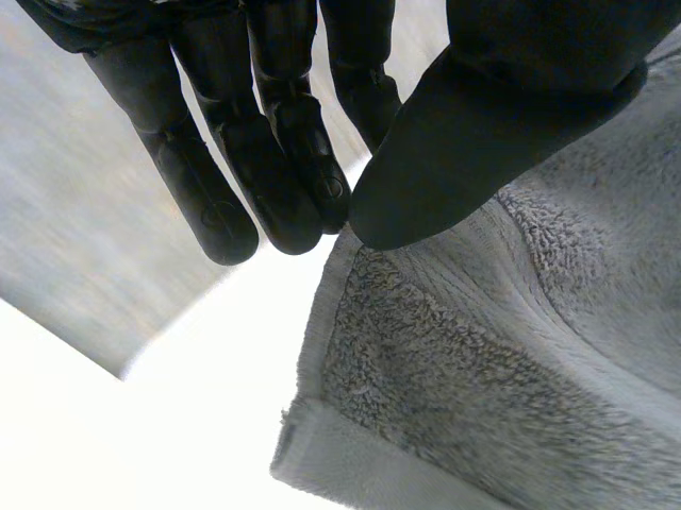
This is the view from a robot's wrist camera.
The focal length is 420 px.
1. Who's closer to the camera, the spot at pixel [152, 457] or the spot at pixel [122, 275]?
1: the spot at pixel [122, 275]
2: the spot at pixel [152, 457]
2
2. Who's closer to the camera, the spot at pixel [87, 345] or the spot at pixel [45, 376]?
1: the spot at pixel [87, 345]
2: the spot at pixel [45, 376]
2
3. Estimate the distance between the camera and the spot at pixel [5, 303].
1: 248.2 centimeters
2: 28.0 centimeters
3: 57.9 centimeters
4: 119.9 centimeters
3
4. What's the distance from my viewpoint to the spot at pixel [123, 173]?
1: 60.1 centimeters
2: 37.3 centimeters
1
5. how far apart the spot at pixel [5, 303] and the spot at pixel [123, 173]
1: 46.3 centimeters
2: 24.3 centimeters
2
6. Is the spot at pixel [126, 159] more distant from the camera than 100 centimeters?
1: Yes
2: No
2
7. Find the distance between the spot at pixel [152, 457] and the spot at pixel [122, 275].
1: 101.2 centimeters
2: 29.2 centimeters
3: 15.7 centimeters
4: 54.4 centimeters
2
